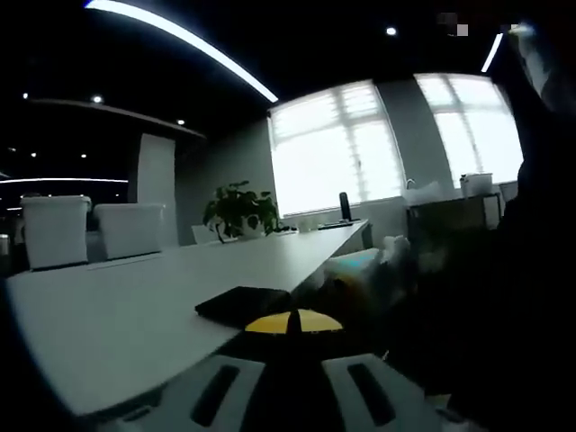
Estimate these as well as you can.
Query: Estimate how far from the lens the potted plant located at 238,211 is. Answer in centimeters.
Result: 96.6 cm.
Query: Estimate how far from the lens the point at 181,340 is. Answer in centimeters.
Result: 7.5 cm.
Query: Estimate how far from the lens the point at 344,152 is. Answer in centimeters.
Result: 237.1 cm.
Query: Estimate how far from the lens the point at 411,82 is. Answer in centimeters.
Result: 185.6 cm.
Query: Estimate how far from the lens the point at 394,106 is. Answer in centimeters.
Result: 202.1 cm.
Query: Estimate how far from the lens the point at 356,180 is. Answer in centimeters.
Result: 231.8 cm.
